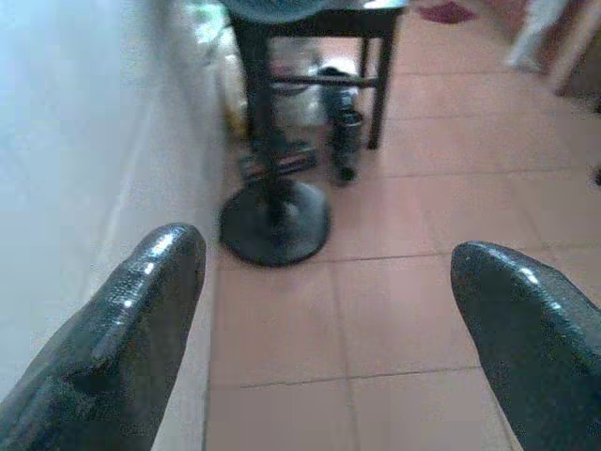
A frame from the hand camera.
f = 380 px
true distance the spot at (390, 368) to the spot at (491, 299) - 30 inches
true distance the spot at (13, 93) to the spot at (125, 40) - 8 inches
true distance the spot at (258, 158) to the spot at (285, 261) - 14 inches
